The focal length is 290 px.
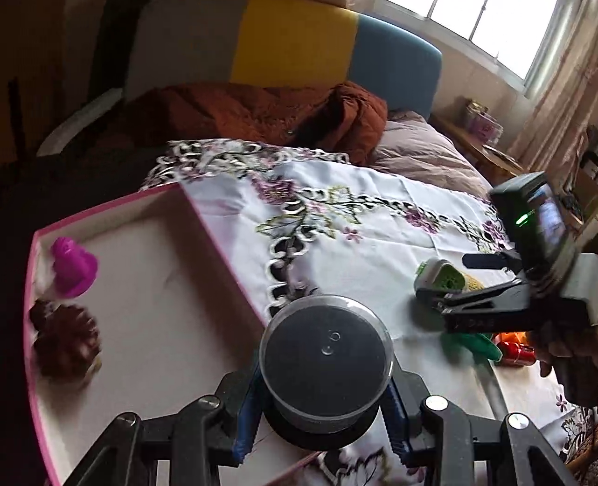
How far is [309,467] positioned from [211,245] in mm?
200

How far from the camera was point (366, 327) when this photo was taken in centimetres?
8.1

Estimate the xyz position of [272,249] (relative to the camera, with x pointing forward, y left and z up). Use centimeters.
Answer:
(31.5, 3.0, -0.7)

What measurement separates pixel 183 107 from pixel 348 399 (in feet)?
2.480

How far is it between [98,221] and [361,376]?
0.315m

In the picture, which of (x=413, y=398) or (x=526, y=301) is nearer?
(x=413, y=398)

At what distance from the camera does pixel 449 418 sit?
2.26 inches

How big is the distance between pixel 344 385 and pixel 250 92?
0.848m

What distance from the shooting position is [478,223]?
0.493 m

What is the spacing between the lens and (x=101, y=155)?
1.280ft

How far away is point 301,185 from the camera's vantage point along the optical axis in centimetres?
41.0

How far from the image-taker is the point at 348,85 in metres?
0.761

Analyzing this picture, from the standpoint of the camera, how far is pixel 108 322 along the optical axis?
19.8cm

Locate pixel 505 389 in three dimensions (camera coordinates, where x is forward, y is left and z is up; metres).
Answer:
(0.222, -0.225, -0.156)

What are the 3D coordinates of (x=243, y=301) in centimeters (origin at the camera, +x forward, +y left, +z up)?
(21.4, 4.3, -4.4)

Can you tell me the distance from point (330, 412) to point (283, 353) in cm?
2.2

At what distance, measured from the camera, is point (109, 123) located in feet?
2.231

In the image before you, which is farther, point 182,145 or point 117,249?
point 182,145

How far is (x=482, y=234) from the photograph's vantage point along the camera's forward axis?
465 mm

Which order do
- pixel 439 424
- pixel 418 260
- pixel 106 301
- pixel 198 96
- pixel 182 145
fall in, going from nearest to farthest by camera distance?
pixel 439 424 → pixel 106 301 → pixel 418 260 → pixel 182 145 → pixel 198 96

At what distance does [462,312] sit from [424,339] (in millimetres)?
83

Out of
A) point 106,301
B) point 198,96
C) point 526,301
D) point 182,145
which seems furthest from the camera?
point 198,96

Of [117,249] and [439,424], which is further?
[117,249]
